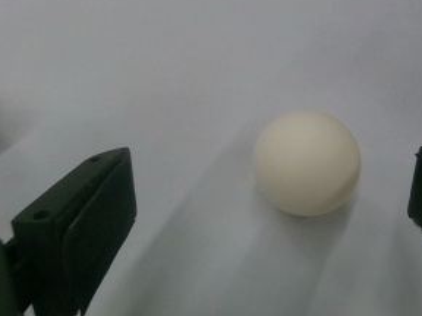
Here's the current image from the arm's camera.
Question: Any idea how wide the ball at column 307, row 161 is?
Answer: 3.8 centimetres

